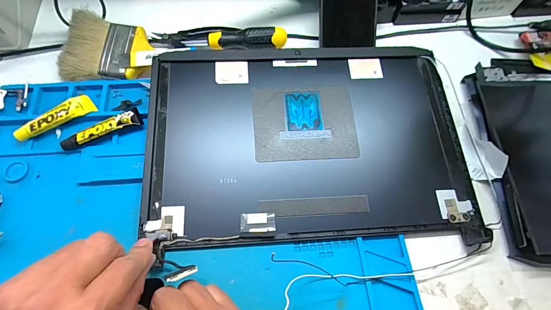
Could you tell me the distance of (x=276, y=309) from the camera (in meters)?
0.290

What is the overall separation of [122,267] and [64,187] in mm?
166

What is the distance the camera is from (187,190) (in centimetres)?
32.8

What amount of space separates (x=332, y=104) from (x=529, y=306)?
292 mm

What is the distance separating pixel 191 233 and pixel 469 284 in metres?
0.292

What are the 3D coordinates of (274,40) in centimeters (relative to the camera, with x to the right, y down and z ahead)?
(-0.2, -15.6, 41.3)

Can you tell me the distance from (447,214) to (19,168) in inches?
18.59

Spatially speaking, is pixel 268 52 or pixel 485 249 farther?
pixel 268 52

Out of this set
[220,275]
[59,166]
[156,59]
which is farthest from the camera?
[156,59]

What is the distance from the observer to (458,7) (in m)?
0.466

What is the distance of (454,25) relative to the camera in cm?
47.8

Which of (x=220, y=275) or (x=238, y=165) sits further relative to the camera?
(x=238, y=165)

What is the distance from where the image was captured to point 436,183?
1.147 ft

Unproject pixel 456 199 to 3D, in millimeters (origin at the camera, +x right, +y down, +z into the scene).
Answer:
(203, 51, 342)

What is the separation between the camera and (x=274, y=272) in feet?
0.998

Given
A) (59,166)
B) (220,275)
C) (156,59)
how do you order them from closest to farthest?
(220,275)
(59,166)
(156,59)

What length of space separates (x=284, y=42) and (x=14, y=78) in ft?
1.169

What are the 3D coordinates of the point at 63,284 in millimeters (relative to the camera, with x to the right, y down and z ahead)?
(-132, 81, 189)

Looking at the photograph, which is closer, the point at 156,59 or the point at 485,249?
the point at 485,249

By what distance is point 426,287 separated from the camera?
1.011 ft

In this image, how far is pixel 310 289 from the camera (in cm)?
30.0

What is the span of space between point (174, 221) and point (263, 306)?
0.405 feet

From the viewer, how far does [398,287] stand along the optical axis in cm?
30.4
